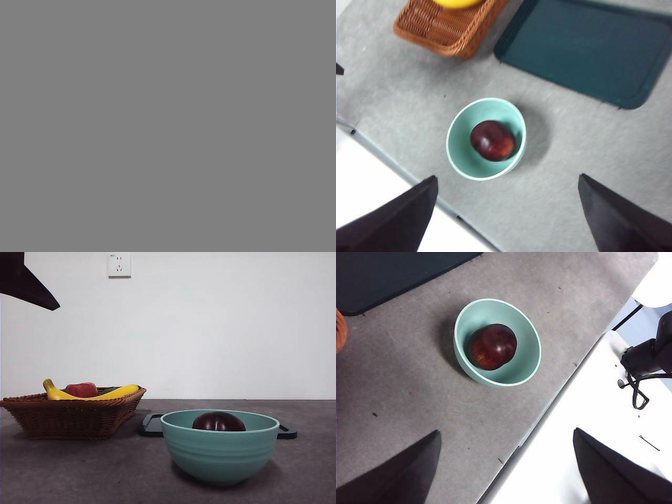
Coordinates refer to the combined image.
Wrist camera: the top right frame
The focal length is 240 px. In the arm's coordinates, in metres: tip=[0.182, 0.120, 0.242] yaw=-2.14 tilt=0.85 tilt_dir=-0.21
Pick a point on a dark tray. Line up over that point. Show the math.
Dark tray: at (588, 47)
Going straight down, the gripper lands at: (569, 211)
Offset right in the picture ≈ 0.053 m
Offset up in the picture ≈ 0.244 m
Picture right, in the arm's axes = (cos(yaw), sin(yaw)) = (cos(-2.14), sin(-2.14)) = (-0.539, -0.842)
Picture up, in the arm's axes = (-sin(yaw), cos(yaw)) = (0.842, -0.539)
Move = offset right × picture right + offset up × picture up = 0.053 × (-0.539, -0.842) + 0.244 × (0.842, -0.539) = (0.177, -0.176) m
Goal = tip + move = (0.182, 0.120) + (0.177, -0.176) = (0.359, -0.056) m
Length of the move = √(0.177² + (-0.176)²) = 0.250 m
Lined up before the move (within 0.02 m)? 0.250 ≥ 0.02, so no
